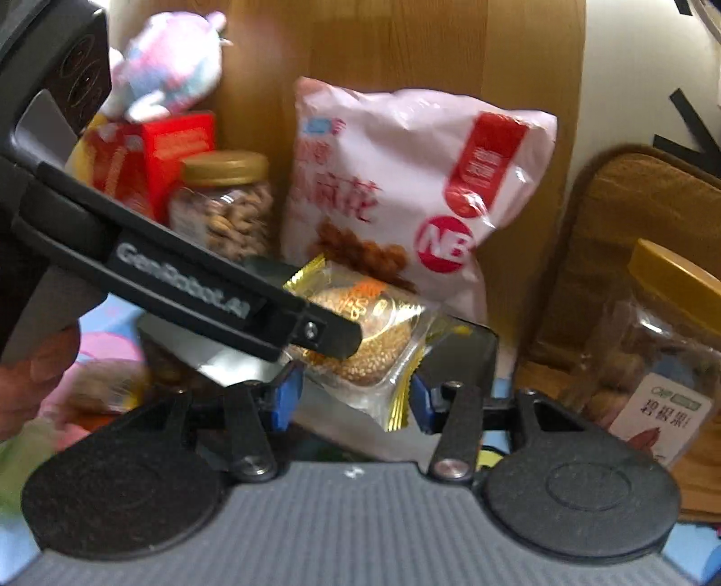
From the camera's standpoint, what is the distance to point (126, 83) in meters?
0.265

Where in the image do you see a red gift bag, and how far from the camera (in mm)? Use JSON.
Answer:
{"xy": [148, 158], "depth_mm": 280}

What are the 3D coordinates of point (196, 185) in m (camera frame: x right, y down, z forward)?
(-0.146, -0.098, 0.280)

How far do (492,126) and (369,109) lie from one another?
10.1 cm

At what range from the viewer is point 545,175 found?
0.232m

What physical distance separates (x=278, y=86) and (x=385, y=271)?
250mm

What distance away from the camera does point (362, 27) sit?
0.823 ft

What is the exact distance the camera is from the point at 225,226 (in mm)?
286

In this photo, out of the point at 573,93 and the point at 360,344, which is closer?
the point at 360,344

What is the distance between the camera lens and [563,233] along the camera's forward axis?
0.247 m

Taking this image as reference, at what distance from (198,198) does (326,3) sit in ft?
0.791

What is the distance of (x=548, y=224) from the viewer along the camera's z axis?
0.250 metres

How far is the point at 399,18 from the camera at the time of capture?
231 millimetres

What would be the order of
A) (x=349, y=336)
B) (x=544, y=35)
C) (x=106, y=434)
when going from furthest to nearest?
(x=544, y=35)
(x=349, y=336)
(x=106, y=434)

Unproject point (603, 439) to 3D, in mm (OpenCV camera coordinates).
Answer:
(55, 33, 53)

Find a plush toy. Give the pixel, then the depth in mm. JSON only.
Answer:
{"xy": [166, 59], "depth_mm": 264}

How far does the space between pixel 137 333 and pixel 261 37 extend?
35.2 cm

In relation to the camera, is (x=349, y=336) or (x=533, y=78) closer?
(x=349, y=336)

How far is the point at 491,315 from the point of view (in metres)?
0.302
